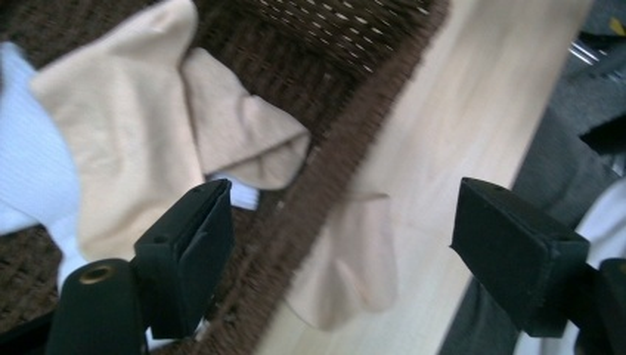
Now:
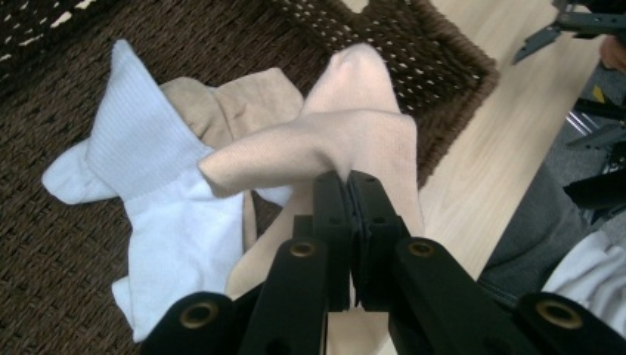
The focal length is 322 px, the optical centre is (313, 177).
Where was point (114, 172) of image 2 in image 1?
[25, 195]
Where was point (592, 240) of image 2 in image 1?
[619, 193]
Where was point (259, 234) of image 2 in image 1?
hidden
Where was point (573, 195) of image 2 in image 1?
[591, 142]
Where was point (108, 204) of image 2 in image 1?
[37, 231]
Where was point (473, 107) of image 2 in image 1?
[418, 48]
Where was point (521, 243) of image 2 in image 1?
[535, 204]
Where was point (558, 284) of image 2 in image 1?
hidden
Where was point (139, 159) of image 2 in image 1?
[52, 176]
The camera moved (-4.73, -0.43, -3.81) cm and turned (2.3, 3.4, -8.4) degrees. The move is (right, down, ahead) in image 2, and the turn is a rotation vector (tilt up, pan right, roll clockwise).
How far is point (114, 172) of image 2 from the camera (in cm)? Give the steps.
In image 1: (25, 195)
Lens distortion: small
Without the rotation = (25, 195) rotated by (-2.3, -3.4, 8.4) degrees = (-12, 163)
Parallax in x = -12 - 114 = -126 px
Pixels from centre = -12 - 313 = -325 px
Depth = (focal length * move right - pixels from centre * move ahead) / parallax = (322 * (-4.73) - (-325) * (-3.81)) / (-126) = (-1523.06 - 1238.25) / (-126) = -2761.31 / (-126) = 21.9 cm
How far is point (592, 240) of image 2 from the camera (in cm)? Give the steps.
In image 1: (619, 193)
Lens distortion: small
Without the rotation = (619, 193) rotated by (-2.3, -3.4, 8.4) degrees = (580, 246)
Parallax in x = 580 - 592 = -12 px
Pixels from centre = 580 - 313 = 267 px
Depth = (focal length * move right - pixels from centre * move ahead) / parallax = (322 * (-4.73) - 267 * (-3.81)) / (-12) = (-1523.06 - (-1017.27)) / (-12) = -505.79 / (-12) = 42.1 cm
